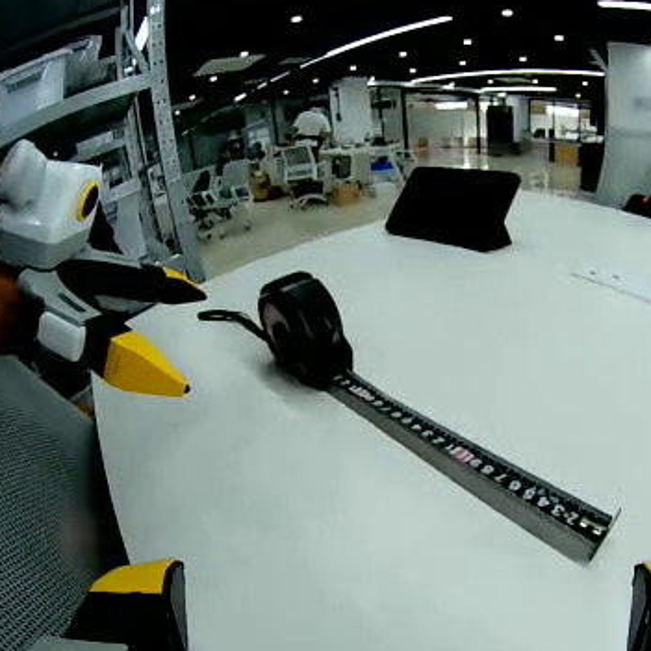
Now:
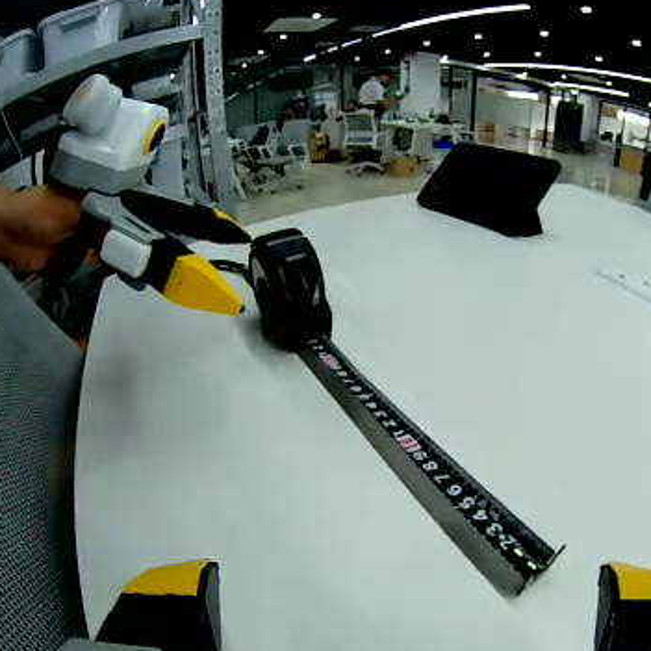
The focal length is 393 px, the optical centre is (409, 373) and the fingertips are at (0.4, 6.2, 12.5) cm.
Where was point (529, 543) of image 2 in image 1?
[589, 515]
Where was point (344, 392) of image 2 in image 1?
[384, 420]
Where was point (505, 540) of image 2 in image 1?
[569, 517]
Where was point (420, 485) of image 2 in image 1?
[482, 488]
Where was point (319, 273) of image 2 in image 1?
[336, 311]
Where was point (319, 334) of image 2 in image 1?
[344, 370]
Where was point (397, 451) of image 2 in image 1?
[455, 464]
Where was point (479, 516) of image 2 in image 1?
[542, 503]
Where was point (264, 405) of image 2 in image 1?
[308, 444]
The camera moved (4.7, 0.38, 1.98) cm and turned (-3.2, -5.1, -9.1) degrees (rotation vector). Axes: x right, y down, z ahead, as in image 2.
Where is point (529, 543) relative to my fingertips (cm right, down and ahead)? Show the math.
Match in image 1: (589, 515)
Lens distortion: too large to triangulate
Estimated depth ≈ 16.7 cm
Right of the camera ≈ 5.6 cm
Down from the camera ≈ 8.0 cm
Offset = (right, down, depth) - fingertips = (5.6, 8.0, 16.7) - (0.4, 6.2, 12.5) = (5.2, 1.8, 4.2) cm
Between the fingers? no
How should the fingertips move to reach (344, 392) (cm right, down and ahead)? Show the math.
Match in image 1: (384, 420)
Lens distortion: small
Without the rotation = (384, 420) rotated by (3.2, 5.1, 9.1) degrees = (414, 396)
Shift in x = 414 - 344 = 70 px
Pixels from centre = 414 - 409 = 5 px
Depth = (focal length * move right - pixels from centre * move ahead) / shift = (393 * 4.7 - 5 * 1.98) / 70 = (1847.1 - 9.9) / 70 = 1837.2 / 70 = 26.2 cm
Right of the camera = (x - centre x) * depth / focal length = (344 - 409) * 26.2 / 393 = -4.3 cm
Down from the camera = (y - centre y) * depth / focal length = (392 - 373) * 26.2 / 393 = 1.3 cm
Offset = (right, down, depth) - fingertips = (-4.3, 1.3, 26.2) - (0.4, 6.2, 12.5) = (-4.7, -4.9, 13.7) cm
Between the fingers? no
